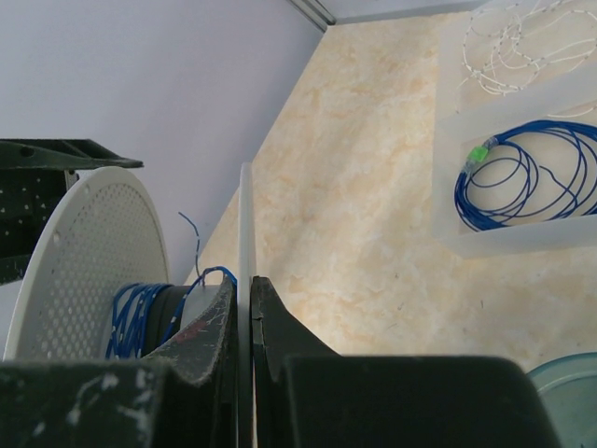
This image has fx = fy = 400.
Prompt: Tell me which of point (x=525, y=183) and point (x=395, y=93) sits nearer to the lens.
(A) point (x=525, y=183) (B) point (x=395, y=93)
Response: A

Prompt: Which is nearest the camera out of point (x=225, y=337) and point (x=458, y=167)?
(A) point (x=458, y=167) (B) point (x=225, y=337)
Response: B

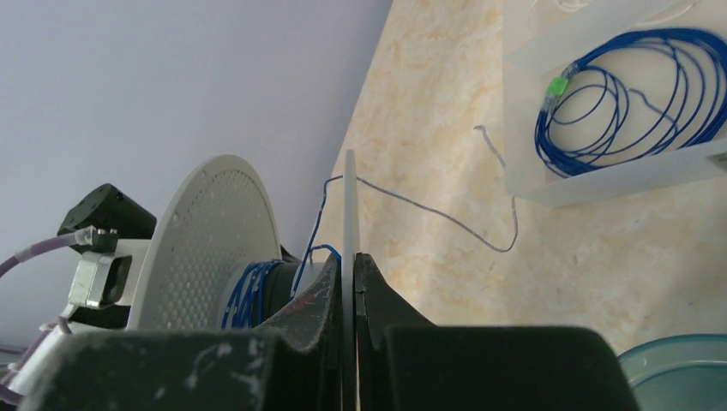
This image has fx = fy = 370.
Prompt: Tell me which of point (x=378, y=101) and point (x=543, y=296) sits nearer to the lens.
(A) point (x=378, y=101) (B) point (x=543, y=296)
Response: B

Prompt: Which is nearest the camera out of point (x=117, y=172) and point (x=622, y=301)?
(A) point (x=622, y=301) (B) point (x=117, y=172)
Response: A

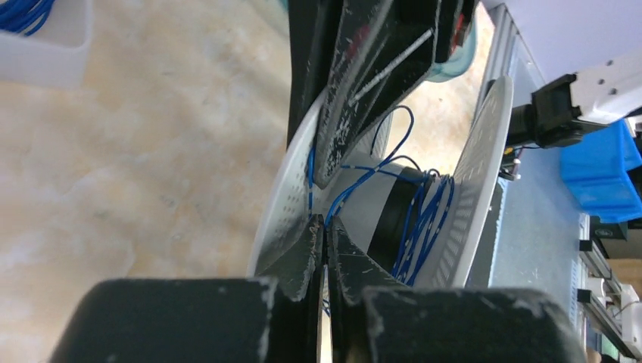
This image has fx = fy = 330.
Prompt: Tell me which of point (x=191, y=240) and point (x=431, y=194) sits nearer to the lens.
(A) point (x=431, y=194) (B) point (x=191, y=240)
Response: A

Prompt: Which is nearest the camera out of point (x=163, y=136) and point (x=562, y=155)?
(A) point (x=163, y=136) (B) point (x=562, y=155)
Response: A

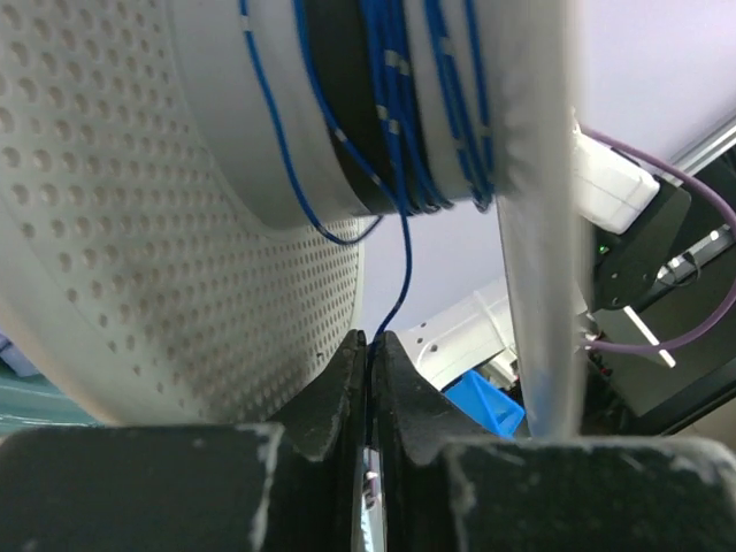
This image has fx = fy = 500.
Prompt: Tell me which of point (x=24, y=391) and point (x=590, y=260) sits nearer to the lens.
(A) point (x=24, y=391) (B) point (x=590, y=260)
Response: A

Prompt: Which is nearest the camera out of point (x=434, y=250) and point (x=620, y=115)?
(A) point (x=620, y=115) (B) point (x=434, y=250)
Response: A

